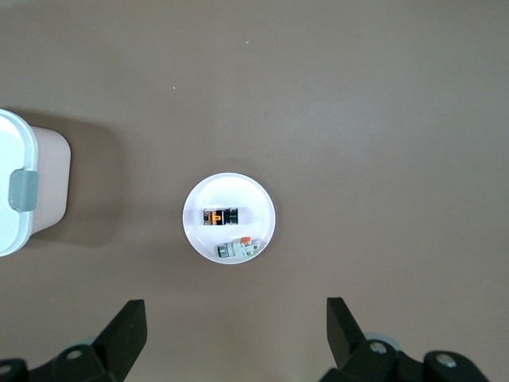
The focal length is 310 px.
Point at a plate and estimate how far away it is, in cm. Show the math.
Position in the image: (227, 190)
Opposite edges: (183, 218), (274, 218)
Apparent size = 274 - 183 = 91 px
True size ≈ 18.3 cm
Depth = focal length · true size / apparent size = 310 · 18.3 / 91 = 62.3 cm
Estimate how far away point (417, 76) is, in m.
0.59
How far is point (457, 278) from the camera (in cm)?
62.8
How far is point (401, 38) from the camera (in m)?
0.58
